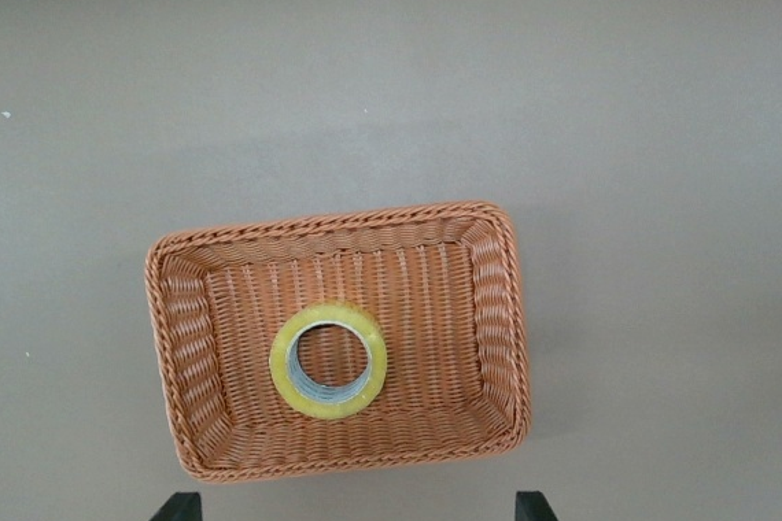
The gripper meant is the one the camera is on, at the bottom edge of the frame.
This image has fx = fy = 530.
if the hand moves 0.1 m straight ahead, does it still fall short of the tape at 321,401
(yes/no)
yes
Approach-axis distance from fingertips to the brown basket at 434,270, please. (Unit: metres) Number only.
0.389
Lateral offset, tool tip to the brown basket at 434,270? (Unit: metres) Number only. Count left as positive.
-0.051
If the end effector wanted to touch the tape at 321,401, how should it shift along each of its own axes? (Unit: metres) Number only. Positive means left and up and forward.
[0.060, -0.063, 0.348]
